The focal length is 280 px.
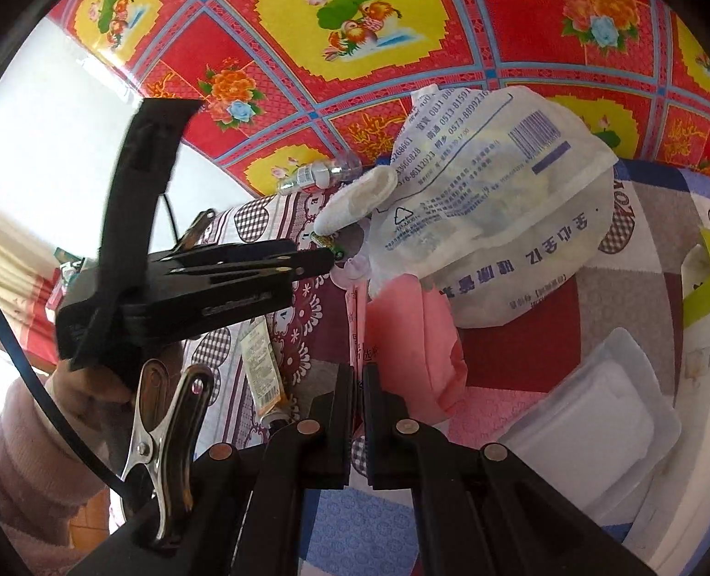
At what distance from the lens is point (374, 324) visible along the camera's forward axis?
139 millimetres

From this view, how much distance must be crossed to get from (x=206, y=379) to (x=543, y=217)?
177mm

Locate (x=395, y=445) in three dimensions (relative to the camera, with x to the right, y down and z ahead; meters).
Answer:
(0.011, 0.045, 0.072)

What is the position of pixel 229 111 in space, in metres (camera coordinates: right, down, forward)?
(-0.116, -0.163, 0.204)

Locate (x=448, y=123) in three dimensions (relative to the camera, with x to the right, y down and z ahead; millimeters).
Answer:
(60, -107, 153)

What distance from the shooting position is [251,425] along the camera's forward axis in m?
0.203

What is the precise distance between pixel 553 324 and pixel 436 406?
8.6 cm

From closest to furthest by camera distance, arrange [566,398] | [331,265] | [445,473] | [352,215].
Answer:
1. [445,473]
2. [566,398]
3. [352,215]
4. [331,265]

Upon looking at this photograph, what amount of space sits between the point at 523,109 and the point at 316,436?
0.181 metres

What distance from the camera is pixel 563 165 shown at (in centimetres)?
11.2

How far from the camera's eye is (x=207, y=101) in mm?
190

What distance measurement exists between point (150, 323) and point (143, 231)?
3.8cm

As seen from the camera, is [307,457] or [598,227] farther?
[598,227]

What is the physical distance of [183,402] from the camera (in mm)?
62

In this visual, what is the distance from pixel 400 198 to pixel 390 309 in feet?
0.305

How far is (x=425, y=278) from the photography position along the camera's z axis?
0.538 ft

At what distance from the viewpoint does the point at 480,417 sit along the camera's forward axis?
5.25 inches

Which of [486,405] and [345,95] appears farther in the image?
[345,95]

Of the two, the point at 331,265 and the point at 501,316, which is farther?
the point at 331,265

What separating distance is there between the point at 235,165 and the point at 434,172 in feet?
0.728

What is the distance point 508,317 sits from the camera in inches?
5.56

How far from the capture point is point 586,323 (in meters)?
0.122

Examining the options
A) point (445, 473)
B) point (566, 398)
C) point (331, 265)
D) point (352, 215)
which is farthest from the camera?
point (331, 265)
